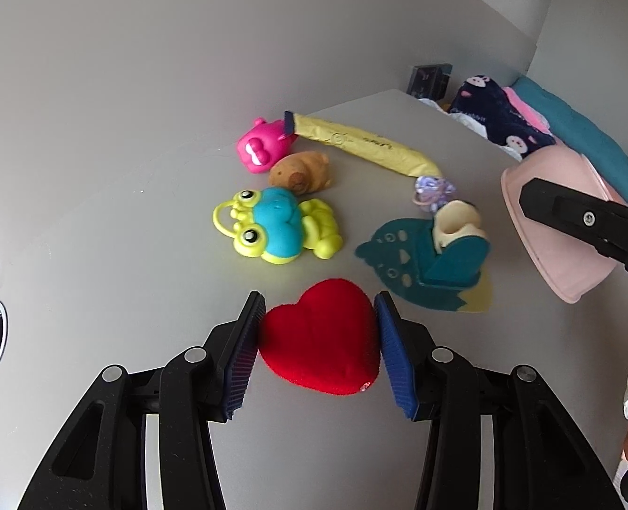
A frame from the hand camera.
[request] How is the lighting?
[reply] Soft, even and somewhat dim
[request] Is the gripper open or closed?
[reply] Partly open, closed around an object
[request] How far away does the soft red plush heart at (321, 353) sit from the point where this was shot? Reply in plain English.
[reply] From where the picture was taken, the soft red plush heart at (321, 353) is about 3.8 in away.
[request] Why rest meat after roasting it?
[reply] Resting helps the meat keep more of its juices when it is cut.
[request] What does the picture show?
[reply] A black two-jaw gripper holds a red plush heart above a grey surface with several small colourful toys and other items on it.
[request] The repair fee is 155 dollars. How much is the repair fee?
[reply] 155 dollars
